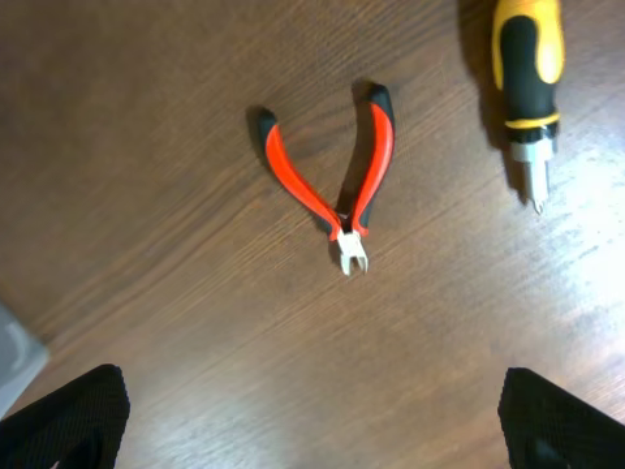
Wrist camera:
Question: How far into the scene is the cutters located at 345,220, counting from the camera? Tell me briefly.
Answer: Estimated at 252 mm.

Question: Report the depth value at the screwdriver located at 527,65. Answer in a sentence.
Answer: The camera is 197 mm from the screwdriver located at 527,65.

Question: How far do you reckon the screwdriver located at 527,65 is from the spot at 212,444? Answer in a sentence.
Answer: It's about 330 mm.

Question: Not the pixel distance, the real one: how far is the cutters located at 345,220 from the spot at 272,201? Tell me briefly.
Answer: 45 mm

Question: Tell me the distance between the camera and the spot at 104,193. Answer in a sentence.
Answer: It's roughly 257 mm from the lens.

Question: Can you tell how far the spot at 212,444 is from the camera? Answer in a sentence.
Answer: The depth is 329 mm.

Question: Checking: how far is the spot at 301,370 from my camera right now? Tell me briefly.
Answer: Roughly 300 mm.

